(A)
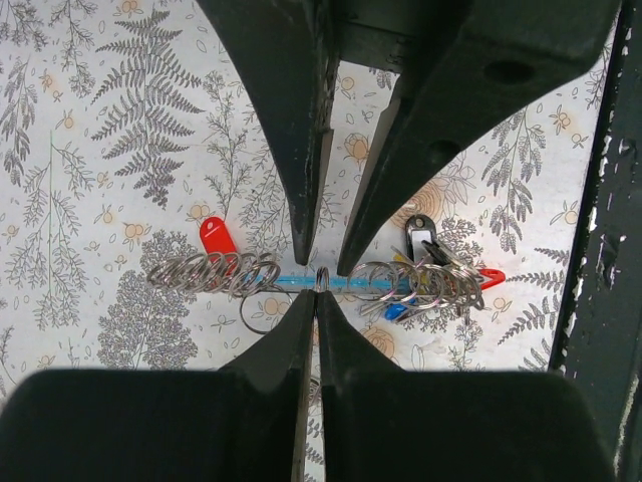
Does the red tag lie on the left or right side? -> left
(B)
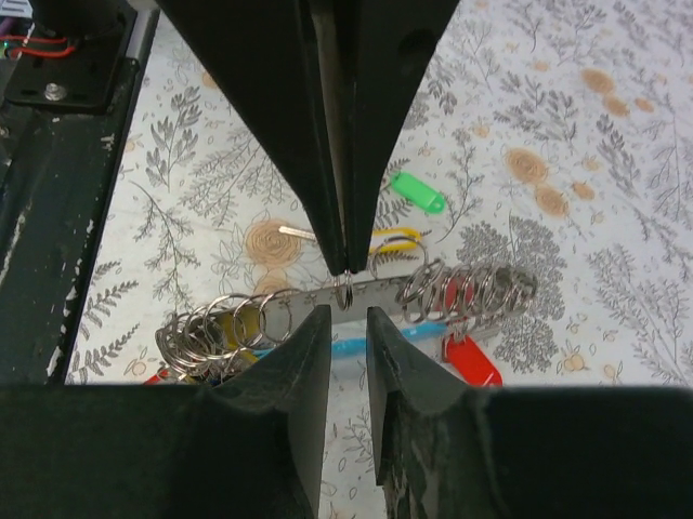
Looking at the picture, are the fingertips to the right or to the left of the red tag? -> left
